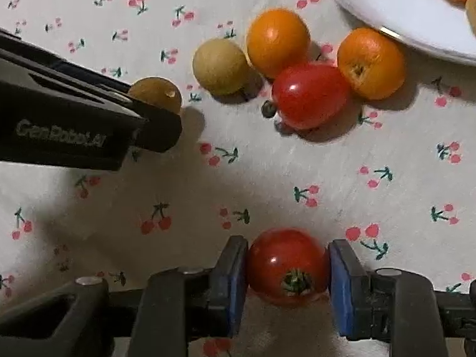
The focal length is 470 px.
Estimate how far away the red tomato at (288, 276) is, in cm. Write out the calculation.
Real size ≈ 2.3 cm
Edges: (288, 228), (288, 305)
Size in the image = 305 − 228 = 77 px
Distance = focal length × real size ÷ size in the image = 470 × 2.3 ÷ 77 = 14.0 cm
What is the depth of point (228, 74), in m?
0.223
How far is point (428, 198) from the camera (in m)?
0.196
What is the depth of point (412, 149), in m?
0.210
